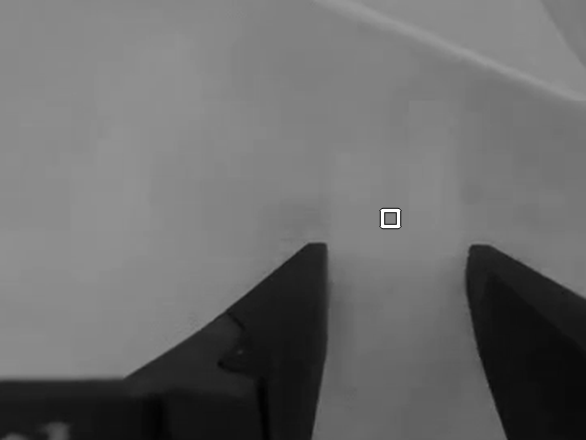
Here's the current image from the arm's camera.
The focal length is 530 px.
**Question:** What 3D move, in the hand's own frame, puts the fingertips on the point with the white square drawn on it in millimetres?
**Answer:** left by 3, up by 7, forward by 12

